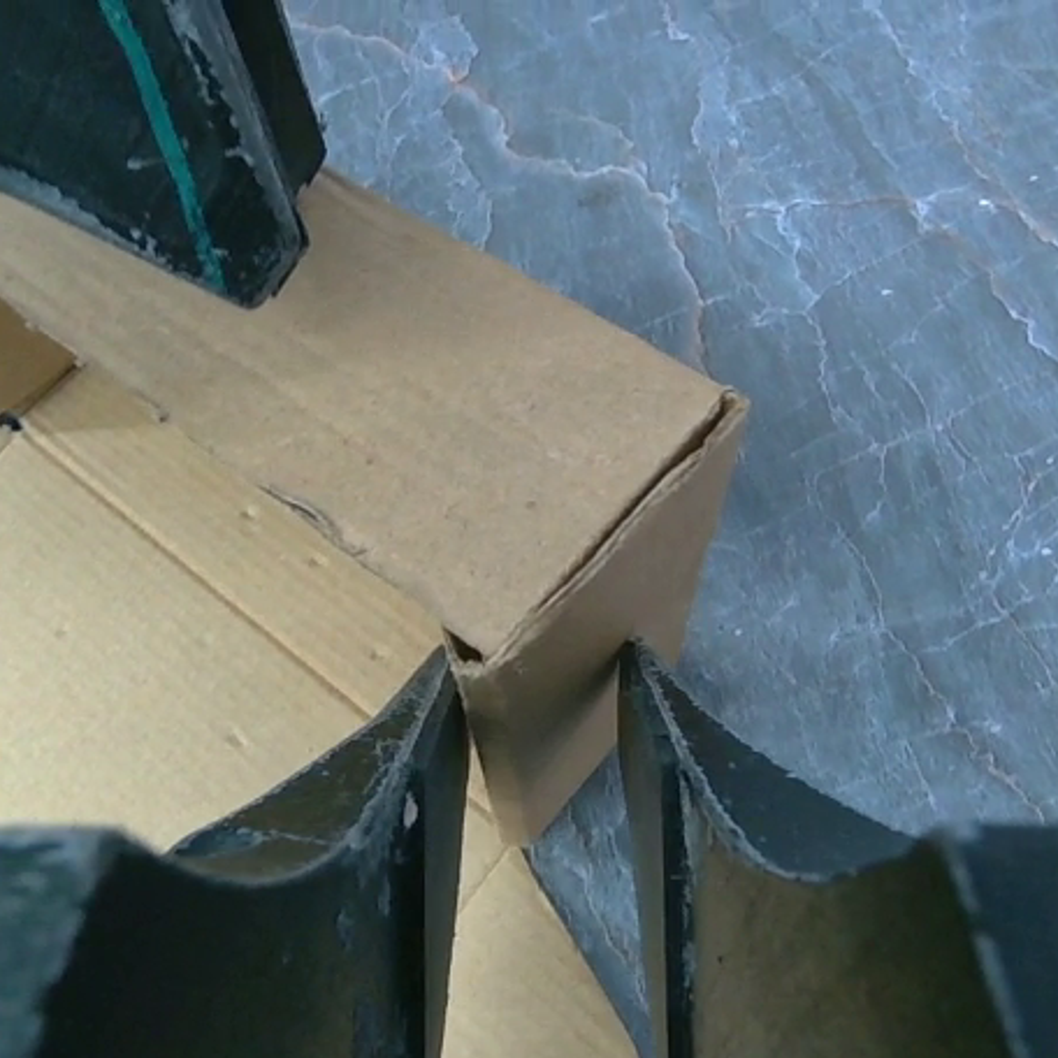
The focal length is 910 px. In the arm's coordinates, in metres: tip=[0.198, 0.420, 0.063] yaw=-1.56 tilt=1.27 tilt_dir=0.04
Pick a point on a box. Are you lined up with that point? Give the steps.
Box: at (495, 446)
Where the gripper would land if lowered straight down: (541, 669)
Offset right in the image ≈ -0.001 m
Offset up in the image ≈ 0.019 m
Image right, in the arm's axes = (cos(yaw), sin(yaw)) = (cos(-1.56), sin(-1.56)) = (0.011, -1.000)
Image up, in the arm's axes = (-sin(yaw), cos(yaw)) = (1.000, 0.011)
Move = offset right × image right + offset up × image up = -0.001 × (0.011, -1.000) + 0.019 × (1.000, 0.011) = (0.019, 0.001) m
Target = tip + move = (0.198, 0.420) + (0.019, 0.001) = (0.217, 0.421) m
Length of the move = √(0.019² + 0.001²) = 0.019 m
Lined up (within 0.02 m)? 0.019 < 0.02, so yes
